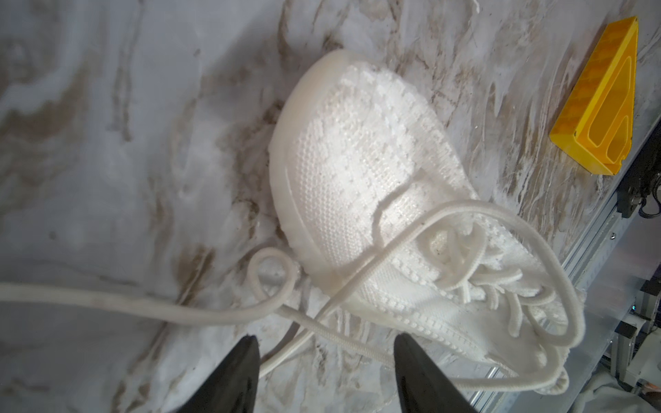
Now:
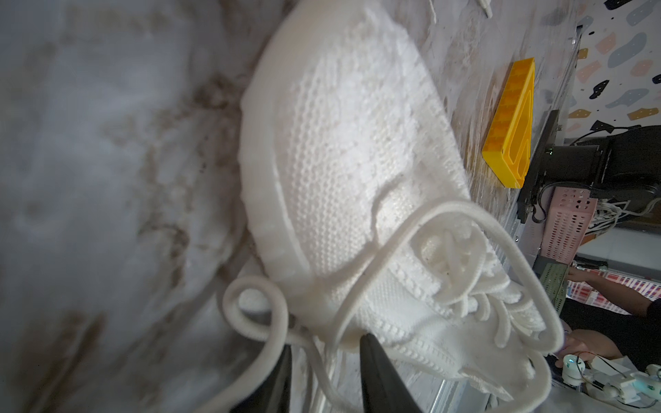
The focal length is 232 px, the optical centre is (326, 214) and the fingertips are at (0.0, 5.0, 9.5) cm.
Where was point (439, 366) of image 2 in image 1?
[456, 345]
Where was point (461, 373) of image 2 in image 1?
[487, 359]
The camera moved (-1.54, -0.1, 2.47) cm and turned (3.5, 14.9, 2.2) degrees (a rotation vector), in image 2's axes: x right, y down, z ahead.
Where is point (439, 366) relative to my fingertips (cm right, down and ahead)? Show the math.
Same point in image 1: (456, 345)
Lens distortion: small
With the camera's turn undone = (456, 345) rotated by (-3.5, -14.9, -2.2) degrees = (393, 346)
Shift in x = 393 - 439 = -46 px
Pixels from centre = 393 - 326 = 67 px
Depth = (focal length * move right - pixels from centre * move ahead) / shift = (232 * (-1.54) - 67 * 2.47) / (-46) = (-357.28 - 165.49) / (-46) = -522.77 / (-46) = 11.4 cm
Right of the camera ~ 5.5 cm
Down from the camera ~ 7.0 cm
From the fingertips = (right, down, depth) - fingertips = (5.5, 7.0, 11.4) - (0.0, 5.0, 9.5) = (5.5, 2.0, 1.9) cm
Between the fingers? no
